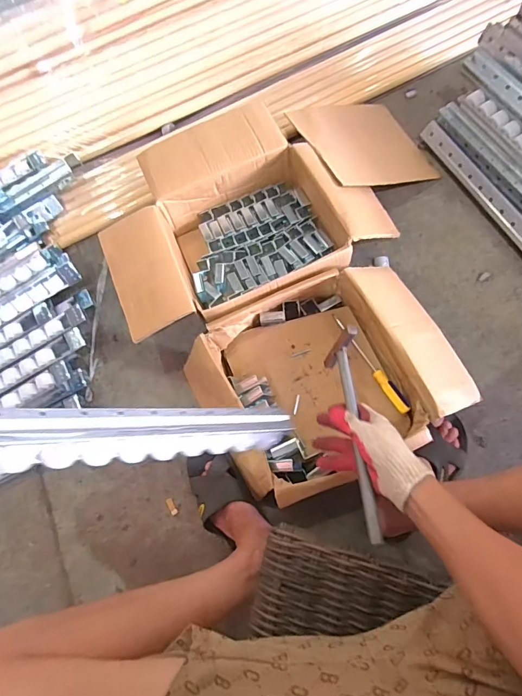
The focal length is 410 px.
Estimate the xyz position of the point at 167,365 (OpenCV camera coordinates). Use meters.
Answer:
(-0.196, 0.037, 0.868)

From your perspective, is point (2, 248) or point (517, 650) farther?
point (2, 248)

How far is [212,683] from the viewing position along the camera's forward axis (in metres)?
0.421

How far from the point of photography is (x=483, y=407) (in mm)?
758

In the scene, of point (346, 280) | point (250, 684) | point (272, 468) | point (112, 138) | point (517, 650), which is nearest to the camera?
point (517, 650)

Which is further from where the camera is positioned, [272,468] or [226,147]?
[226,147]

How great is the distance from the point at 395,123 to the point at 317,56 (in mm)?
320

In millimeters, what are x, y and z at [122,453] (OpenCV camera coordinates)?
(-141, 107, 421)

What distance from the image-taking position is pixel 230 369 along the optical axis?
31.85 inches

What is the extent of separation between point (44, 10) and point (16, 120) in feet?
1.086

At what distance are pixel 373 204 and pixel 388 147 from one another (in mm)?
214

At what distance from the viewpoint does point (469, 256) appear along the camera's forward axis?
2.871 ft

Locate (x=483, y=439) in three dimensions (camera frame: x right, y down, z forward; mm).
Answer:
(401, 165, 742)

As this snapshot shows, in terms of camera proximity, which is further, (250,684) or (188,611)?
(188,611)

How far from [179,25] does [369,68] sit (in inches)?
20.37

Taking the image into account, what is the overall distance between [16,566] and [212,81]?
47.92 inches

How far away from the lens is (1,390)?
0.799m

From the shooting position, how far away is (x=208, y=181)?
0.871m

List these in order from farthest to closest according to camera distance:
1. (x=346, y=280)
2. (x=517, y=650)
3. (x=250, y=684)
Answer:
(x=346, y=280) → (x=250, y=684) → (x=517, y=650)

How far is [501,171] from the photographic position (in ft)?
2.846

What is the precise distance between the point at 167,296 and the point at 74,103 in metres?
0.715

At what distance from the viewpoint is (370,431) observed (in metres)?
0.523

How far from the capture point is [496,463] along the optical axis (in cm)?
72.8
